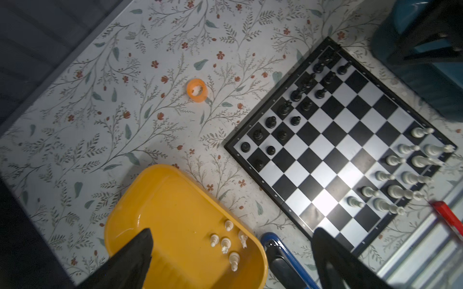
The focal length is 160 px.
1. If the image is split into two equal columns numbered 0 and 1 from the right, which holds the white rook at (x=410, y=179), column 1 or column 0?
column 0
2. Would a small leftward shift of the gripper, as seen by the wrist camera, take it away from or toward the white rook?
away from
